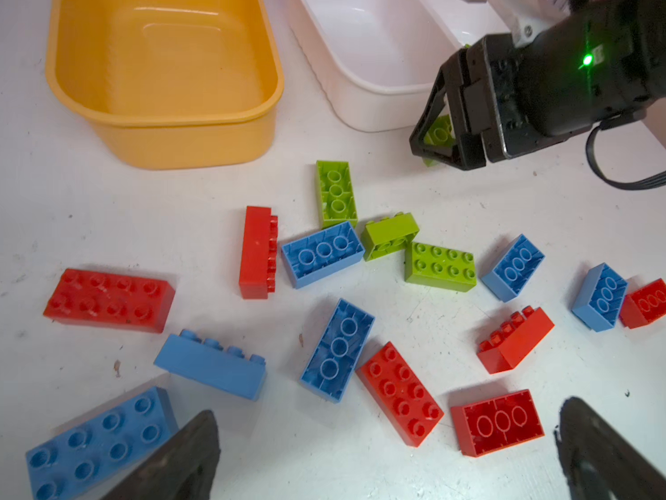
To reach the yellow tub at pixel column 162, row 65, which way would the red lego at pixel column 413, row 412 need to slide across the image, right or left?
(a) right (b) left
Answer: (b)
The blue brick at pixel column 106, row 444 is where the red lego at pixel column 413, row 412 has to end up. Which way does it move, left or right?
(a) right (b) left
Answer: (b)
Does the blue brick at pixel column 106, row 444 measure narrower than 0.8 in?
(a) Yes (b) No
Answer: (b)
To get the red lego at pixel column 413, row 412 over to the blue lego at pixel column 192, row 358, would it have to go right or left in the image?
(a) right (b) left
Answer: (b)
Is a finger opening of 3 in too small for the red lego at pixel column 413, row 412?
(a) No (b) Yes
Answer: (a)
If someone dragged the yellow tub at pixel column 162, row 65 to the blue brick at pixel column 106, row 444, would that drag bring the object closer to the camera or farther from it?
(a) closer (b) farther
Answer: (a)
